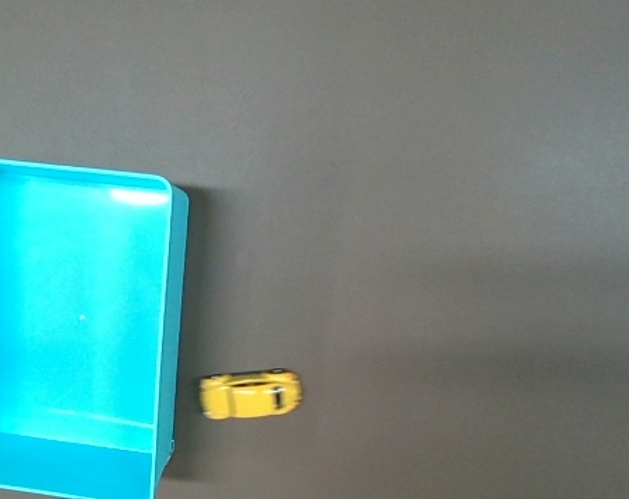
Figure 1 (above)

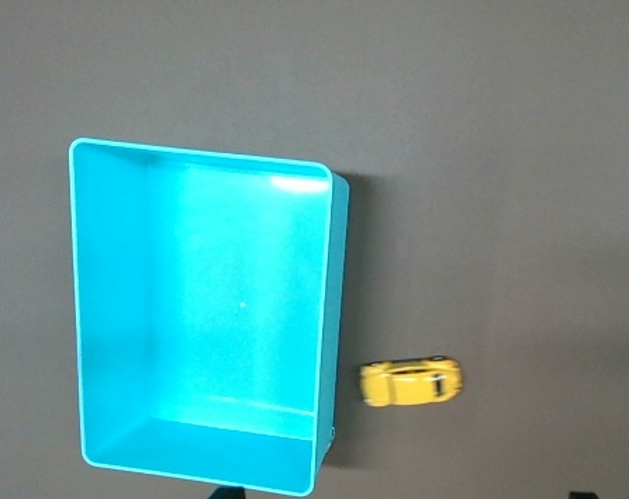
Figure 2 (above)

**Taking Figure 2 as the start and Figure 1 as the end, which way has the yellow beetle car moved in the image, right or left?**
left

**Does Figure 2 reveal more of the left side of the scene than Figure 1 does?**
yes

